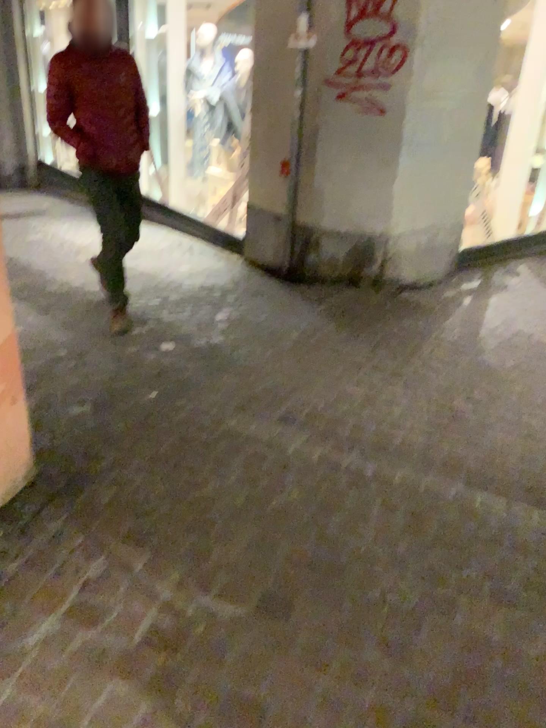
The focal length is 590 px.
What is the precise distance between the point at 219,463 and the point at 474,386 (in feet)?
5.18

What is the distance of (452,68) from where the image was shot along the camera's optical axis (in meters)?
4.20

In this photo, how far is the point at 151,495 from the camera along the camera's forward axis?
2.06 metres

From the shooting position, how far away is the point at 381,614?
1.66 meters

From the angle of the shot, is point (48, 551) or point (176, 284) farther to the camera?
point (176, 284)

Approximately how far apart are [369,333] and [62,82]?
2291 mm

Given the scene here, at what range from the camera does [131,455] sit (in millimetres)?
2291

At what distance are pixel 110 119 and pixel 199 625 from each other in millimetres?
2855

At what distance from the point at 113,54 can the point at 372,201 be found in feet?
6.63

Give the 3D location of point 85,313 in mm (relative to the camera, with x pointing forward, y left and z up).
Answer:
(3867, 1214, 281)

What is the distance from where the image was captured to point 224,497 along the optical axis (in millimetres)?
2084

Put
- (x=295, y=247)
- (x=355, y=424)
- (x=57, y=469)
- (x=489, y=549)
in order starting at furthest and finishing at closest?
(x=295, y=247), (x=355, y=424), (x=57, y=469), (x=489, y=549)

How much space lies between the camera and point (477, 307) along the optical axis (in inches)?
175

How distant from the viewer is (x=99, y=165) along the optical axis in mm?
3461

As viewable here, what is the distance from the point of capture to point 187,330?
3.62 meters

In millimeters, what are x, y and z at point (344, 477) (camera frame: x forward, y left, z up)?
(2275, -276, -466)

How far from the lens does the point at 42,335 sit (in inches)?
136

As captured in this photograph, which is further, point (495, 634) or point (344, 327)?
point (344, 327)

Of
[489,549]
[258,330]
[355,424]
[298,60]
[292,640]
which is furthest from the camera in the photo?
[298,60]

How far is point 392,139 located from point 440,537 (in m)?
3.05

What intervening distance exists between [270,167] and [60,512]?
3680 mm

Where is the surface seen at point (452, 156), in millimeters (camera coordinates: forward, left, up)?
(4547, -1379, 1528)

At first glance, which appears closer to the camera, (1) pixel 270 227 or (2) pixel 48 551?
(2) pixel 48 551
